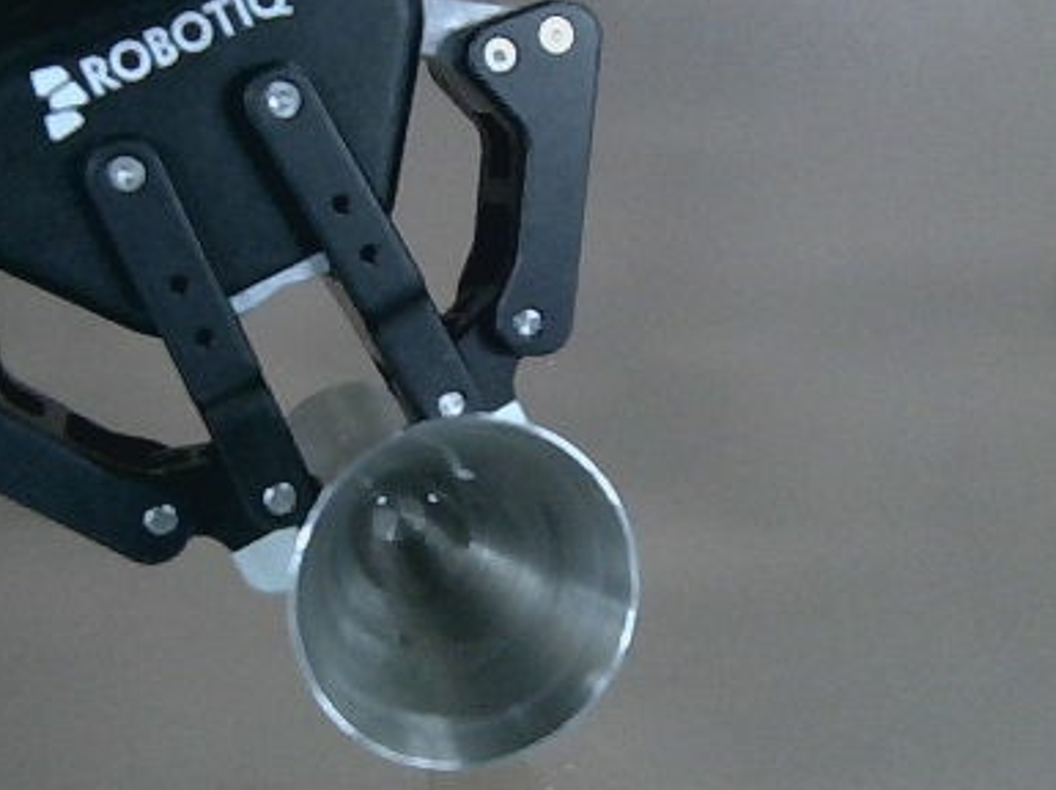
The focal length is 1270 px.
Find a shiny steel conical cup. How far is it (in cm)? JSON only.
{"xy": [467, 585], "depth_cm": 20.4}
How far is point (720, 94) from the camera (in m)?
0.461
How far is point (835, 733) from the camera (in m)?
0.378
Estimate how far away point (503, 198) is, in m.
0.221
